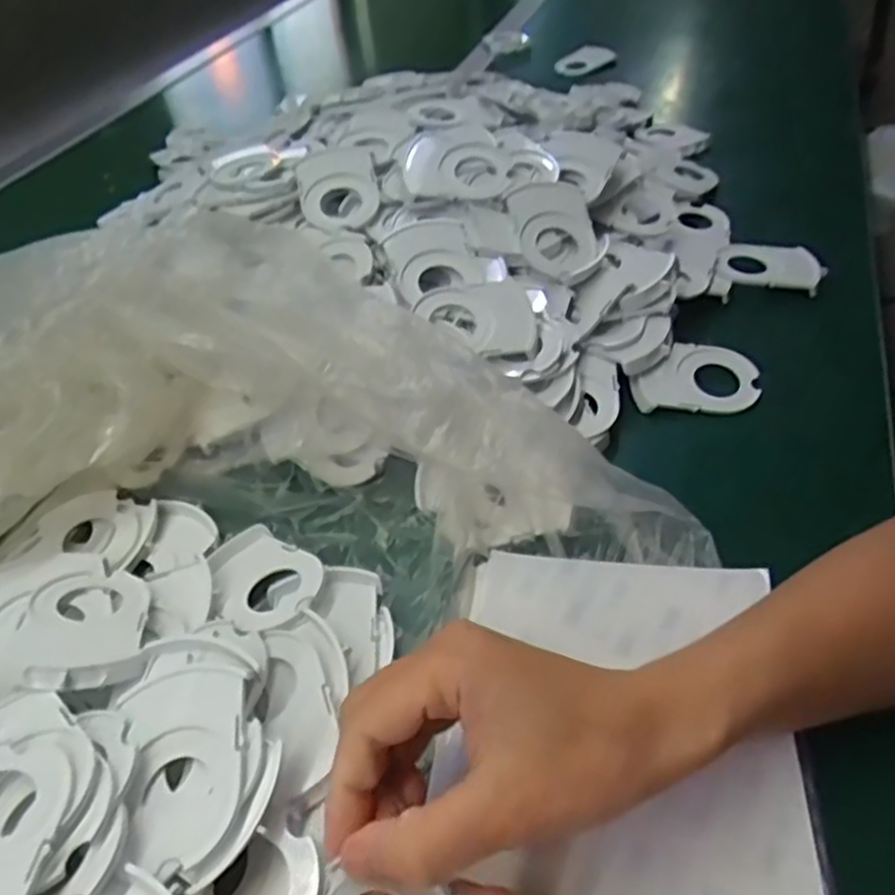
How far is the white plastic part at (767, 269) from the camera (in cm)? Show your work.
Endpoints: (713, 277), (826, 269)
Real span ~ 8.7 cm
Apparent span = sqrt((826 - 713)**2 + (277 - 269)**2) = 113 px
Focal length ~ 710 px
Depth = focal length * real span / apparent span = 710 * 8.7 / 113 = 54.7 cm
